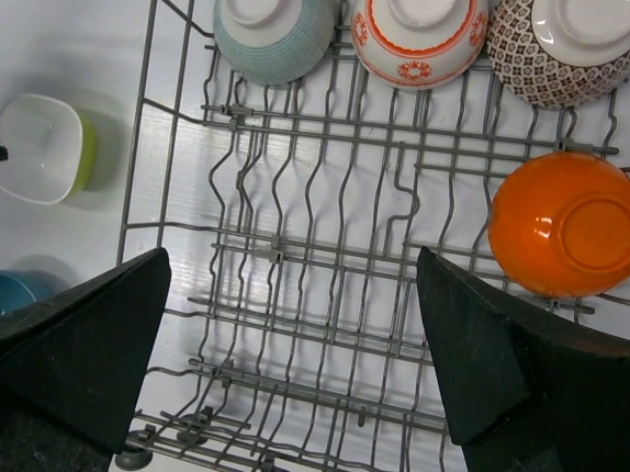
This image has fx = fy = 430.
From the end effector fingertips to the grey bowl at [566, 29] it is 0.272 m.
